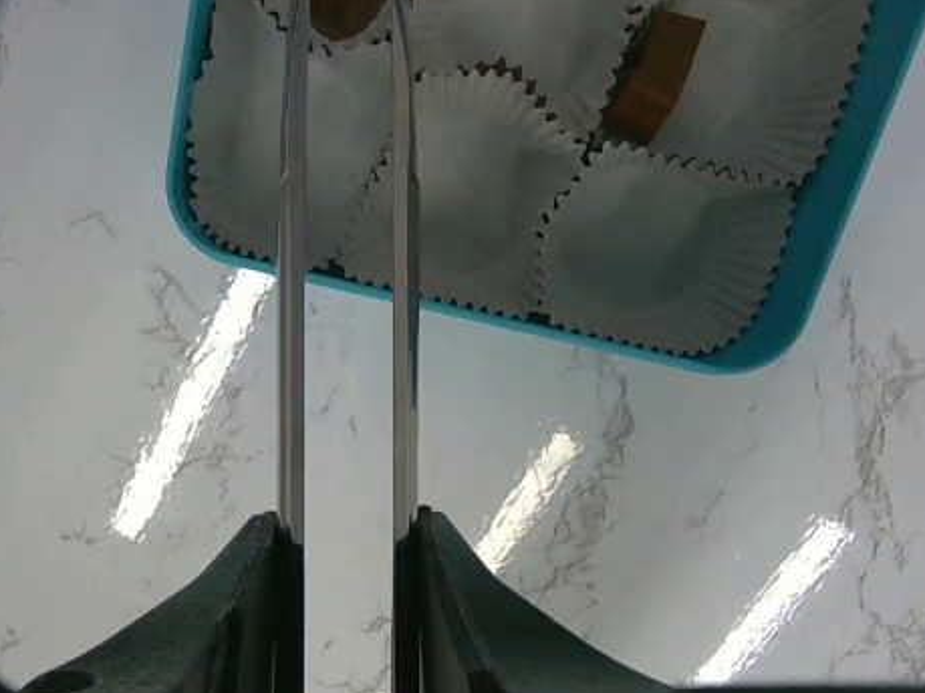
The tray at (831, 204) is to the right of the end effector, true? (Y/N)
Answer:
Y
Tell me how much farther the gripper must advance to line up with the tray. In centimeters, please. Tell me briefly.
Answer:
10.9 centimeters ahead.
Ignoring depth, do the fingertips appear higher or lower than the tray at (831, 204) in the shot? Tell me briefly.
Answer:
In the shot, the fingertips appear lower than the tray at (831, 204).
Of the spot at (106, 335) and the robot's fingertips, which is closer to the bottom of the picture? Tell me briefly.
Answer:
The robot's fingertips are closer to the bottom edge than the spot at (106, 335).
